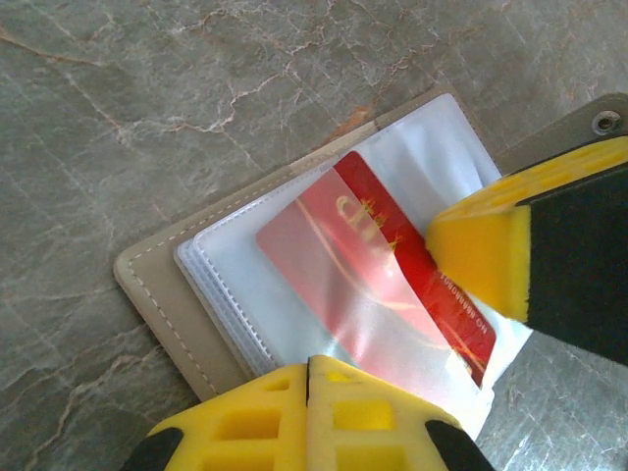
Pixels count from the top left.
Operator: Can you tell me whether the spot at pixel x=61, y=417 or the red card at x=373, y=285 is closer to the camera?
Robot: The spot at pixel x=61, y=417
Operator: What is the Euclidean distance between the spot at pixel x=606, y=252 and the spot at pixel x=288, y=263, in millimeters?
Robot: 80 millimeters
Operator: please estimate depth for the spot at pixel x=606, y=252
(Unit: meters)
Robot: 0.094 meters
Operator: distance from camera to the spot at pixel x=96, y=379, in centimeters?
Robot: 8.2 centimeters
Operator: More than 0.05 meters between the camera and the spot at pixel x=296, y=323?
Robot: Yep
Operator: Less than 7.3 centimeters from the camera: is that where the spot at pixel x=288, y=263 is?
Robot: Nope
